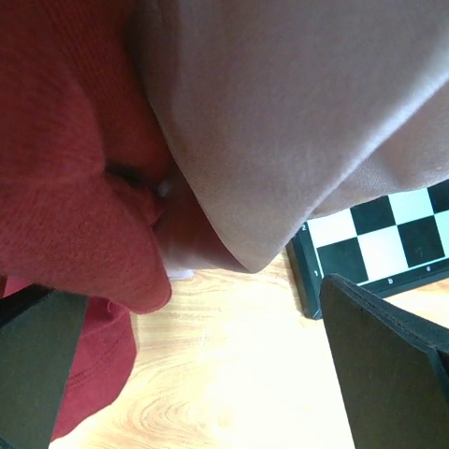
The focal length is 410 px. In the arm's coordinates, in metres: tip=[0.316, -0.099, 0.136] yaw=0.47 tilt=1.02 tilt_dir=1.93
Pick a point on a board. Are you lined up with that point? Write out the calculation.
Board: at (424, 234)
Going straight down, the gripper lands at: (172, 281)
Error right in the picture ≈ 0.178 m
Error up in the picture ≈ 0.037 m
Picture right, in the arm's axes = (cos(yaw), sin(yaw)) = (cos(0.47), sin(0.47)) = (0.892, 0.453)
Picture up, in the arm's axes = (-sin(yaw), cos(yaw)) = (-0.453, 0.892)
Move = error right × picture right + error up × picture up = 0.178 × (0.892, 0.453) + 0.037 × (-0.453, 0.892) = (0.142, 0.114) m
Target = tip + move = (0.316, -0.099) + (0.142, 0.114) = (0.458, 0.015) m
Distance to move = √(0.142² + 0.114²) = 0.182 m
Lined up (within 0.02 m)? 0.182 ≥ 0.02, so no
